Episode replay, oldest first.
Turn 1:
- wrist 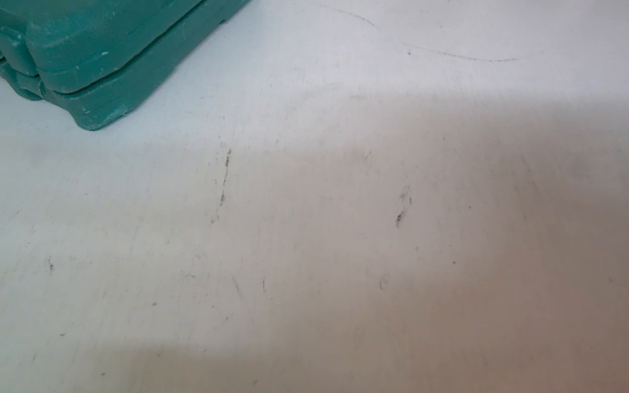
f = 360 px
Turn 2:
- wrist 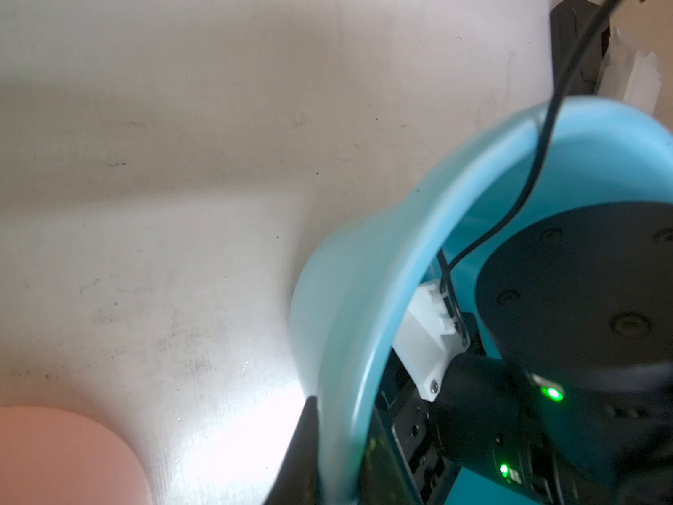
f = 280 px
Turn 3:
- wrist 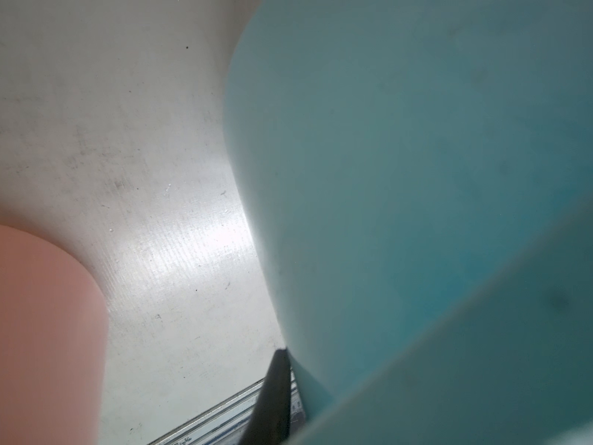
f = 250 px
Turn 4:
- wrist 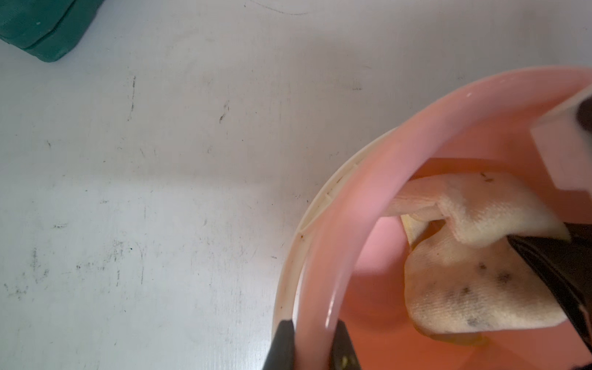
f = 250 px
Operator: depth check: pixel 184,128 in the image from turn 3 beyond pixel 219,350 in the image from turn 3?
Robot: no
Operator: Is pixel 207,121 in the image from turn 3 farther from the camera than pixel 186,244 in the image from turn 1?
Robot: yes
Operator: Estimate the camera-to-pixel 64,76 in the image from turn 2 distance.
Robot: ~7.6 in
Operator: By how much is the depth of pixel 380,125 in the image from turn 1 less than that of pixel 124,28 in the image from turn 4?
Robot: 2.5 in
